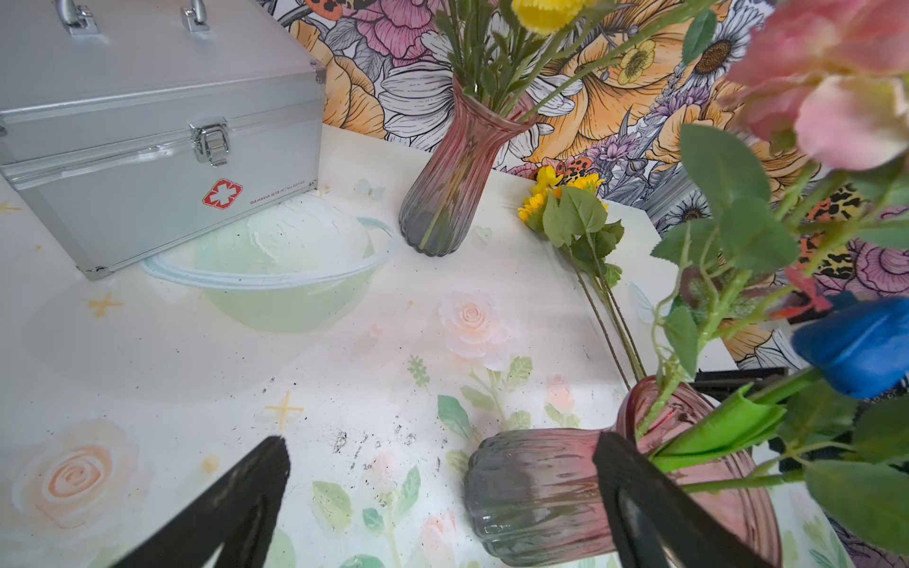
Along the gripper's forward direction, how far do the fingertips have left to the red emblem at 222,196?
27.5 cm
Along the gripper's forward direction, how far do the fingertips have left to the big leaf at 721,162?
7.9 cm
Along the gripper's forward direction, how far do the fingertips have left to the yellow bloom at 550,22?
13.3 cm
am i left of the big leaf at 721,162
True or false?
true
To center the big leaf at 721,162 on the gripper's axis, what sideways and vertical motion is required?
right by 11.8 cm; up by 6.7 cm
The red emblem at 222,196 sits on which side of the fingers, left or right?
left
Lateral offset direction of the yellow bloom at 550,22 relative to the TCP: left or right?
right
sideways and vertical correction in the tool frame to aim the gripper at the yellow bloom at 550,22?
right by 5.3 cm; up by 12.2 cm
